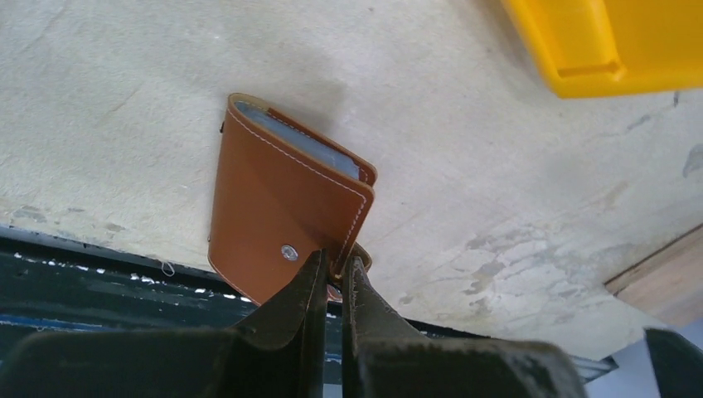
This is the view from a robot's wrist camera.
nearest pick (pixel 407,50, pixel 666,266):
pixel 407,50
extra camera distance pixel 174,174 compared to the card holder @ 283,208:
3 centimeters
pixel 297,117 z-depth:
17 centimeters
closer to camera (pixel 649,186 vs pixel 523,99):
pixel 523,99
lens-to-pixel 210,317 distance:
26 centimeters
